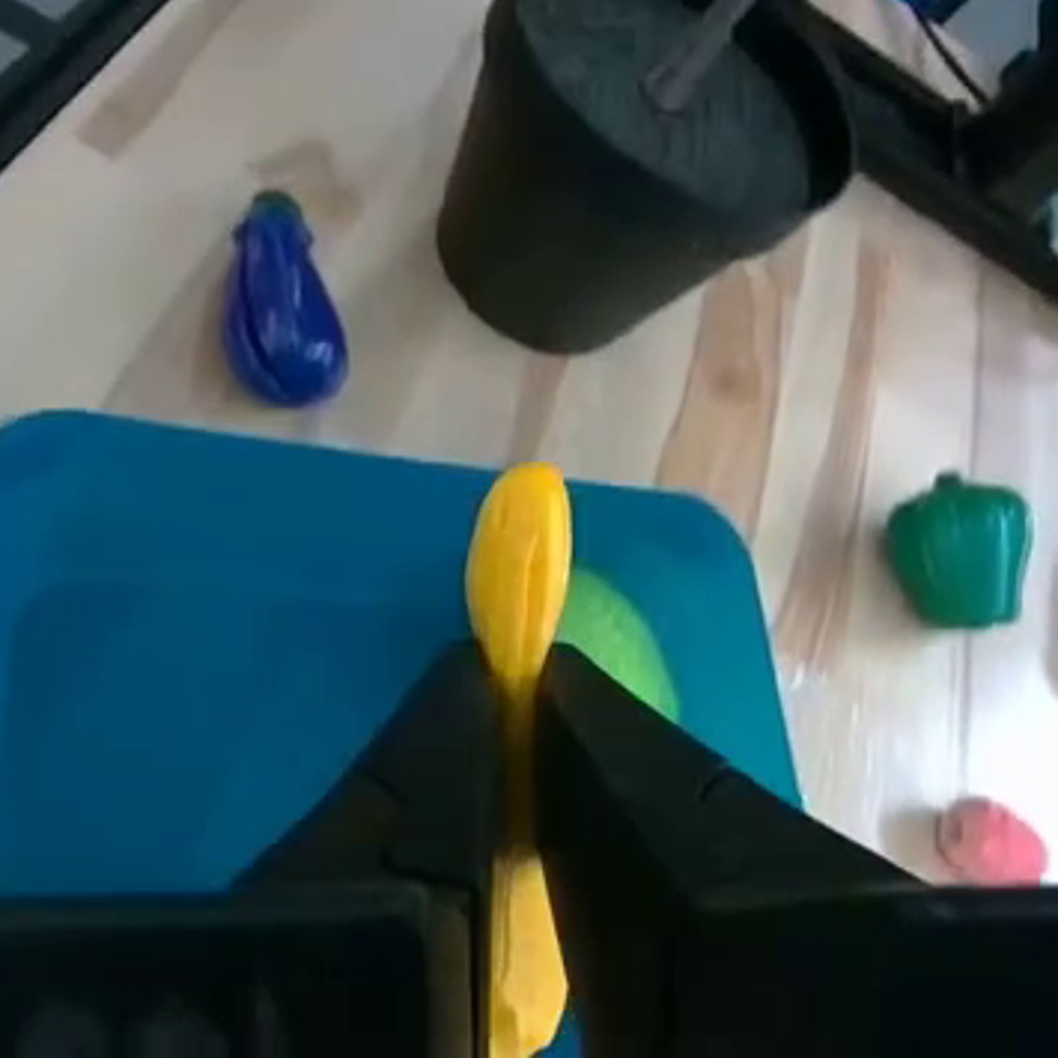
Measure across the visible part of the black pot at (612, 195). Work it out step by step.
Actual span ≈ 12.1 cm
Edge pixels: (454, 169), (850, 169)
Span in pixels = 850 - 454 = 396 px
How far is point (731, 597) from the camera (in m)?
0.249
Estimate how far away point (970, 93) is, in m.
0.529
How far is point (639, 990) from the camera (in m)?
0.070
